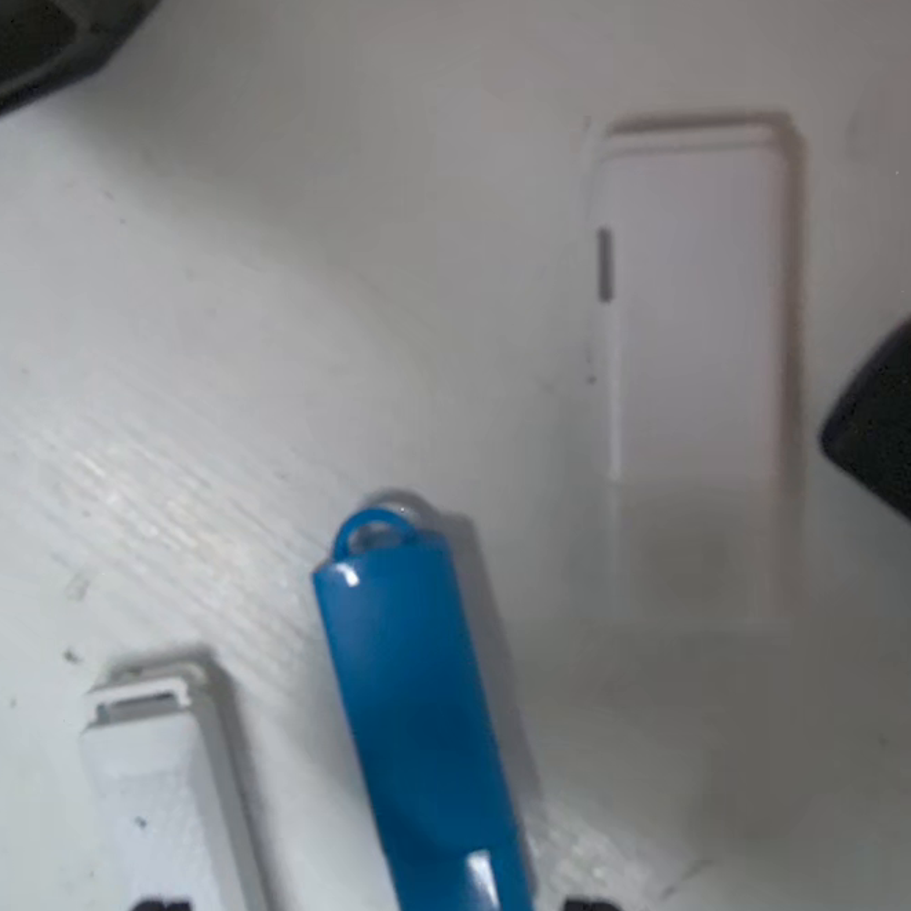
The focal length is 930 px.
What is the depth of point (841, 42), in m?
0.099
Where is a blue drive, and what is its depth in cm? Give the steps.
Location: (398, 645)
Edges: (357, 753), (490, 720)
Size in pixels = √((490 − 357)² + (753 − 720)²) = 137 px
True size ≈ 1.7 cm
Distance = focal length × true size / size in pixels = 930 × 1.7 / 137 = 11.5 cm
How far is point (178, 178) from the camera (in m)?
0.114
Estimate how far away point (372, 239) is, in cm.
11.1
